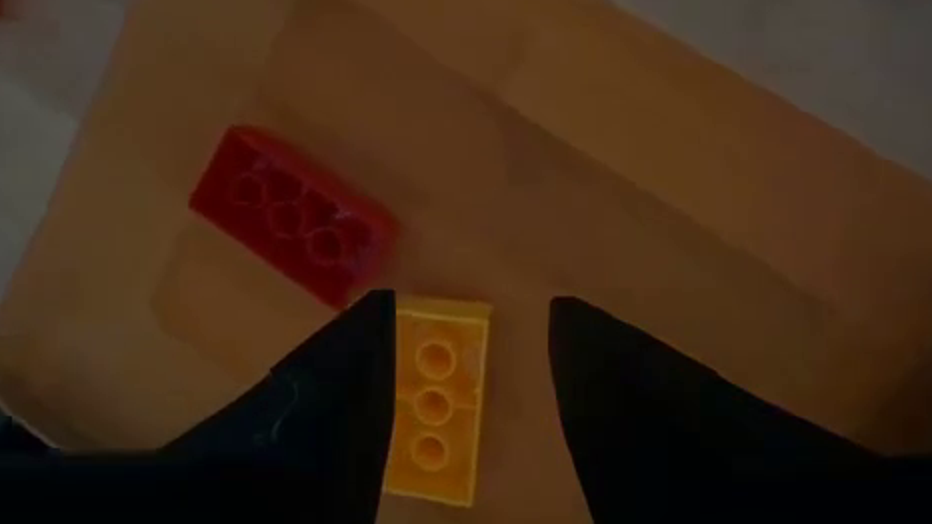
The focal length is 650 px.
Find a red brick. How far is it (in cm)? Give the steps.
Pixel: (287, 213)
Edges: (213, 157), (379, 272)
Size in pixels = sqrt((379 - 213)**2 + (272 - 157)**2) = 202 px
Actual size ~ 6.8 cm
Depth = focal length * actual size / size in pixels = 650 * 6.8 / 202 = 21.9 cm
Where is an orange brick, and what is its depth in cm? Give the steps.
Pixel: (437, 395)
Edges: (428, 501), (443, 299)
Size in pixels = sqrt((443 - 428)**2 + (501 - 299)**2) = 203 px
Actual size ~ 6.8 cm
Depth = focal length * actual size / size in pixels = 650 * 6.8 / 203 = 21.8 cm
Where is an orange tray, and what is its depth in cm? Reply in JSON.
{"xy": [633, 219], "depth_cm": 21.6}
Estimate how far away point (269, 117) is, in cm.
23.7
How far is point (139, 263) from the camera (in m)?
0.256
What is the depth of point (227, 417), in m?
0.064
